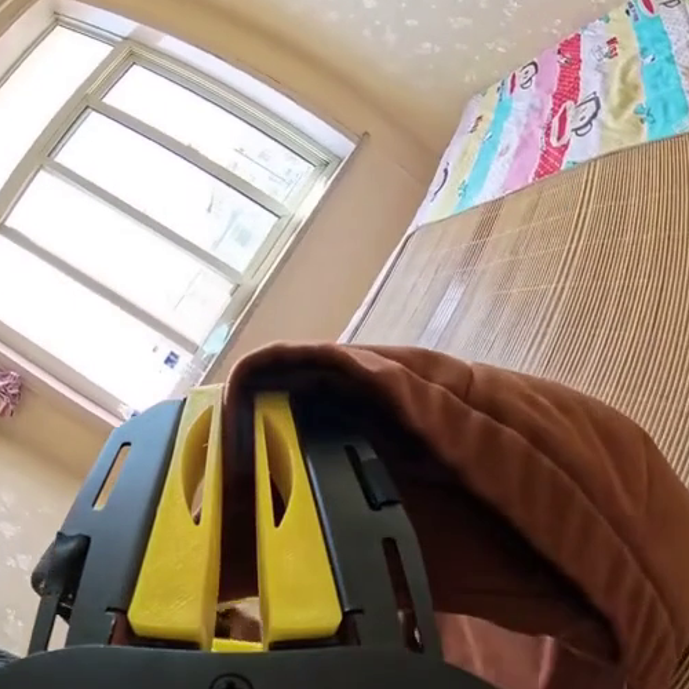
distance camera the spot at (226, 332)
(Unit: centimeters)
182
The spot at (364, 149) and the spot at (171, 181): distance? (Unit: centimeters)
104
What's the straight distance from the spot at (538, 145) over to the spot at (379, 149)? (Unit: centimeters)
118
